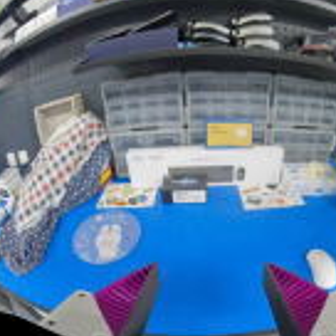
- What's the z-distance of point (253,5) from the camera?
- It's 58.9 cm away.
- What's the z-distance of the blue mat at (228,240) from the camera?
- It's 51.3 cm away.
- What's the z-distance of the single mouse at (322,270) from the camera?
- It's 33.3 cm away.
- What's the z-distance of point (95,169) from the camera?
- It's 75.2 cm away.
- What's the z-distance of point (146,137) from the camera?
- It's 76.1 cm away.
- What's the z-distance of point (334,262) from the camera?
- It's 34.3 cm away.
